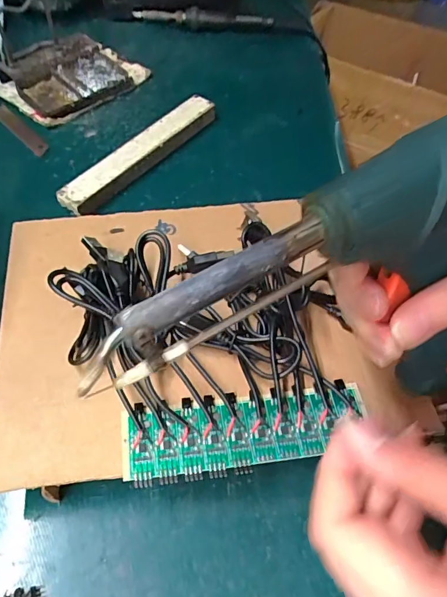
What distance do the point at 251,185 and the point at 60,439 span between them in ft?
1.008

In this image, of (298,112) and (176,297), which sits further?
(298,112)

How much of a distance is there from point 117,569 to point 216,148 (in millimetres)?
396

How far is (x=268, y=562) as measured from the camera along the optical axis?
22.3 cm

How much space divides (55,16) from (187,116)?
0.941ft

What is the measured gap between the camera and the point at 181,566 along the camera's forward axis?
0.717 ft

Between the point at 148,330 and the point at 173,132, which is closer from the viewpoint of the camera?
the point at 148,330

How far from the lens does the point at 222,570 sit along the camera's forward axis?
0.717ft

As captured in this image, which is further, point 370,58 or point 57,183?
point 370,58

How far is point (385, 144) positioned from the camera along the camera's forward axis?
3.828ft

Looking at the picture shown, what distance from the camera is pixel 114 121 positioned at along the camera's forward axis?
0.492 meters

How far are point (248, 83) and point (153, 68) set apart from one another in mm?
115

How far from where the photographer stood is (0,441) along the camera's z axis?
228mm

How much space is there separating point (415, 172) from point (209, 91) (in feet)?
1.411

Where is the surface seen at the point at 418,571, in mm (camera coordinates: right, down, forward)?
(64, 90, 130)

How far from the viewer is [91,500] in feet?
0.794

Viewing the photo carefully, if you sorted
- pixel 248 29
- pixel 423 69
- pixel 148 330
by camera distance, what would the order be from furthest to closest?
pixel 423 69, pixel 248 29, pixel 148 330

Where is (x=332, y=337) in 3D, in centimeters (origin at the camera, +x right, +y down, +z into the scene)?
(7.1, 2.9, 28.6)

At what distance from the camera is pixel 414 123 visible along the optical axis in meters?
1.141

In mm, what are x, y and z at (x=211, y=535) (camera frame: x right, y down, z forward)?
(-7, 138, 229)

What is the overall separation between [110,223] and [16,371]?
13.8 cm

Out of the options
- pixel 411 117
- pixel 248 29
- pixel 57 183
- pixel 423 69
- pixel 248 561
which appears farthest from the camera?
pixel 423 69

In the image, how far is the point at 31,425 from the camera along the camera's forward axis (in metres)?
0.236
